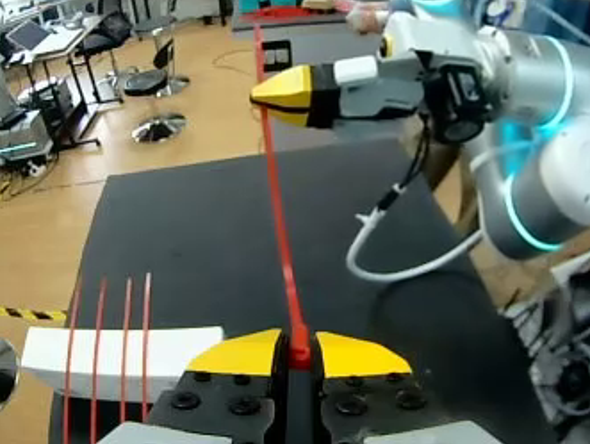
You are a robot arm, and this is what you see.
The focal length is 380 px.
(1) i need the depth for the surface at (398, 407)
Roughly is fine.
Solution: 66 mm
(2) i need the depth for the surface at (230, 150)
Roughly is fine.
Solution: 2307 mm
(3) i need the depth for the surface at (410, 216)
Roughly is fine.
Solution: 672 mm
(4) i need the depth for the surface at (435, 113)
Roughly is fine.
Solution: 296 mm
